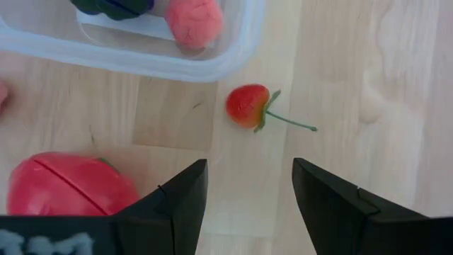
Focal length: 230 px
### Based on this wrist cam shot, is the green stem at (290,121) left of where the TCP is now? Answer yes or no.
no

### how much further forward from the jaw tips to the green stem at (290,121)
roughly 4 cm

